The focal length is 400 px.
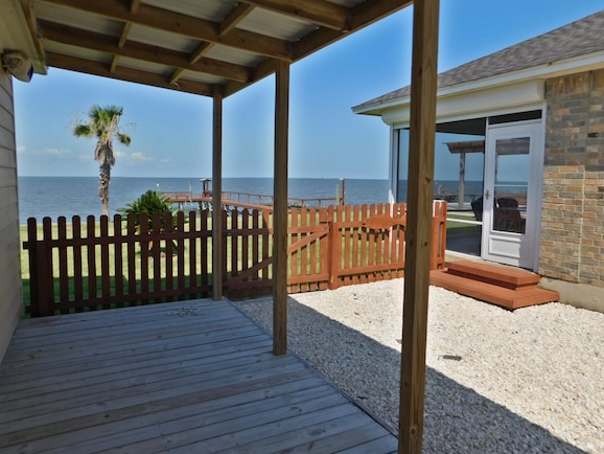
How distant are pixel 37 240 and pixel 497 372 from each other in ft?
14.6

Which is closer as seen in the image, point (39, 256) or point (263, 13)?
point (263, 13)

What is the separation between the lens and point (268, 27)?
8.95 feet

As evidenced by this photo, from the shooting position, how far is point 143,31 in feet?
9.64

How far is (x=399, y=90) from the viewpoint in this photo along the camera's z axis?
25.7 ft

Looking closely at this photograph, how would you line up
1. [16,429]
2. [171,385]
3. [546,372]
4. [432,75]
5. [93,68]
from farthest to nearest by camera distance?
[93,68]
[546,372]
[171,385]
[16,429]
[432,75]

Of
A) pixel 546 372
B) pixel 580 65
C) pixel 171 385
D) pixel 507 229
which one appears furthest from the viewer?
pixel 507 229

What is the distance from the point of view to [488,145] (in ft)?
20.0

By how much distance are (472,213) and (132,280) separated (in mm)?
5616

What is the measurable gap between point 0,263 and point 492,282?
550cm

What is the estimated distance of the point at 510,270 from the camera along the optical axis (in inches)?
215

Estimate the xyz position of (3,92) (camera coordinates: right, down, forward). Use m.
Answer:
(-2.57, -1.16, 3.42)

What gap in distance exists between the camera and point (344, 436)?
217 cm

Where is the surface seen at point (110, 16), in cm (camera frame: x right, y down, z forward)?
(-117, -128, 240)

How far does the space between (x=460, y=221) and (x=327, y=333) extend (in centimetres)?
407

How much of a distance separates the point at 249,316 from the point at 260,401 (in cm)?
182

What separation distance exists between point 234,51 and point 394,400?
292 centimetres

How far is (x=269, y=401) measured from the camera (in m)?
2.52

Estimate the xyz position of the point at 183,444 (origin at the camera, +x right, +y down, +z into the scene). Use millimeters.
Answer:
(-615, 1124, 2088)

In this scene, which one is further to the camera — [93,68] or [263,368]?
[93,68]

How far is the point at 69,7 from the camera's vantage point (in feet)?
7.43

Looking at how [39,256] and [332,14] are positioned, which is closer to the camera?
[332,14]

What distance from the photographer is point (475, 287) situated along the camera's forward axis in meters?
5.33
